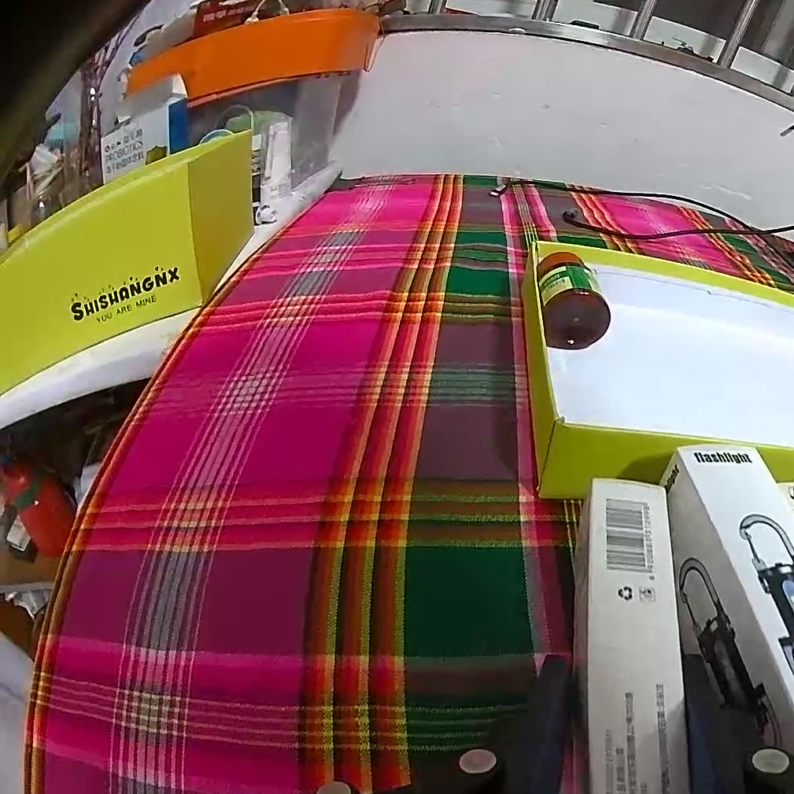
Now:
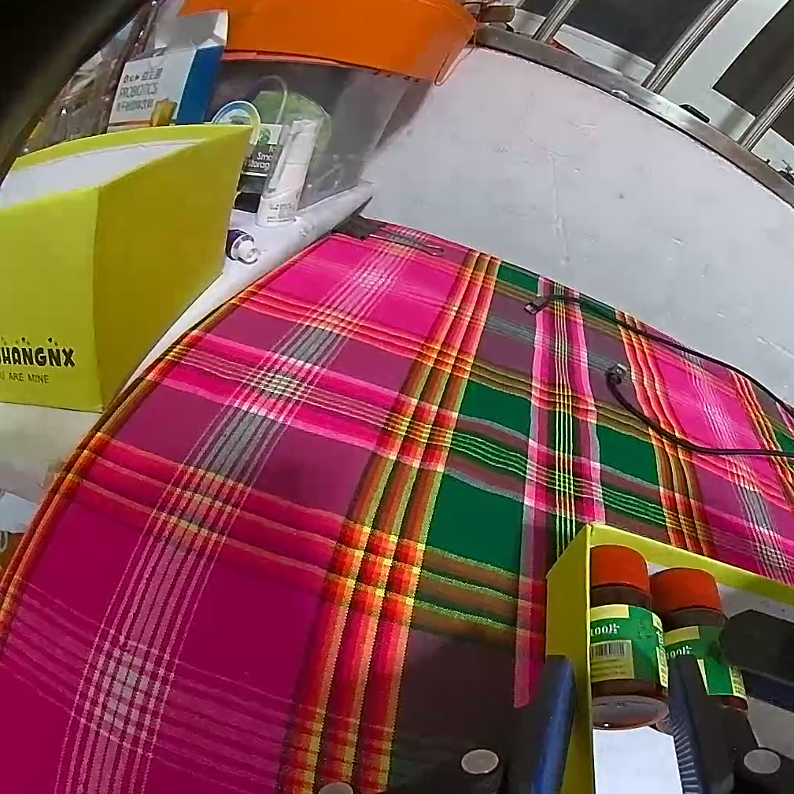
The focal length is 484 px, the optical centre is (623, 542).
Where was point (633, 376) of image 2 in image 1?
[585, 214]
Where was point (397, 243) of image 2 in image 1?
[378, 184]
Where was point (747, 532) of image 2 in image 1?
hidden
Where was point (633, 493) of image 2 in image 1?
hidden
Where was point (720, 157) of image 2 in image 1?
[618, 52]
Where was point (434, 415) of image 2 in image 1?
[438, 249]
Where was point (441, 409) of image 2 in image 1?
[442, 246]
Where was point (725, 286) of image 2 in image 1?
[662, 151]
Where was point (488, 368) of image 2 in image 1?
[470, 225]
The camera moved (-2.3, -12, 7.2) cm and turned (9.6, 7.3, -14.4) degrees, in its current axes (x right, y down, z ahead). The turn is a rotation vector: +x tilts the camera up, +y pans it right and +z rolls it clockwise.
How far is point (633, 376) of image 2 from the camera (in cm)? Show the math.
Same point in image 1: (585, 214)
Lens distortion: too large to triangulate
Depth by eye ≈ 33.7 cm
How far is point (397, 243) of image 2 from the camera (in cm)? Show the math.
Same point in image 1: (378, 184)
Lens distortion: too large to triangulate
Depth by eye ≈ 30.1 cm
